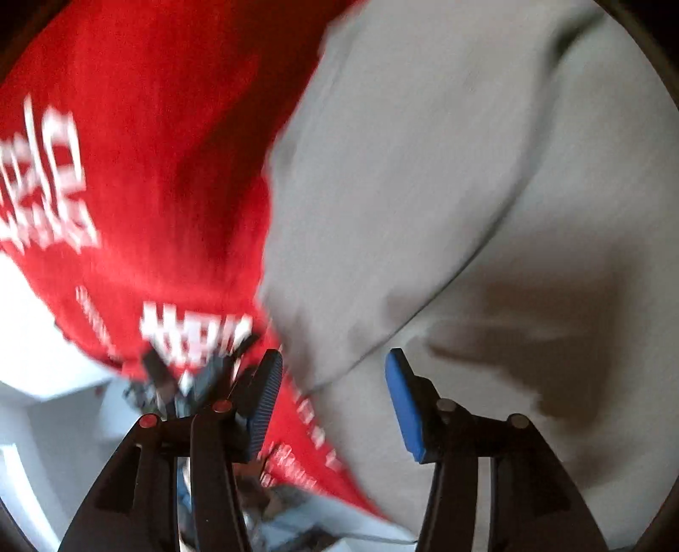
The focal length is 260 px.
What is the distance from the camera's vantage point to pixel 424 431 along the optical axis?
0.221 feet

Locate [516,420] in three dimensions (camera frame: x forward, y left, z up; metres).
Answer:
(0.062, -0.061, -0.044)

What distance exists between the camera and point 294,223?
26.6 centimetres

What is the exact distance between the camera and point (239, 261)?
336mm

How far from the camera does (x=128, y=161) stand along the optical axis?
16.0cm

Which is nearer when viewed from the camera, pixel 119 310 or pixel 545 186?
pixel 545 186

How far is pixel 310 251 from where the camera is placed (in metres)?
0.252

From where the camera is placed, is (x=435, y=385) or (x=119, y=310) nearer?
(x=435, y=385)

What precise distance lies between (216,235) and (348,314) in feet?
0.604

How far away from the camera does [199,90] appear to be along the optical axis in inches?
5.42

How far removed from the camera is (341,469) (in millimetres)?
289

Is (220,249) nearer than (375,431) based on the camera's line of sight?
No

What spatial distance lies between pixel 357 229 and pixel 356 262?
2.5 cm

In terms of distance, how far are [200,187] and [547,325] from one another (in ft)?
0.924

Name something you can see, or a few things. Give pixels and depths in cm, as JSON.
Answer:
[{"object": "red blanket", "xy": [149, 191], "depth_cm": 19.5}, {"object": "grey garment", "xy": [446, 170], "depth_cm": 12.0}]

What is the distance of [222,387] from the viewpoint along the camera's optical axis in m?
0.262

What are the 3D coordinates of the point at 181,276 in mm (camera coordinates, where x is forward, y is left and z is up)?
(319, 210, 17)

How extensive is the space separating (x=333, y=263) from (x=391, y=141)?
112 millimetres
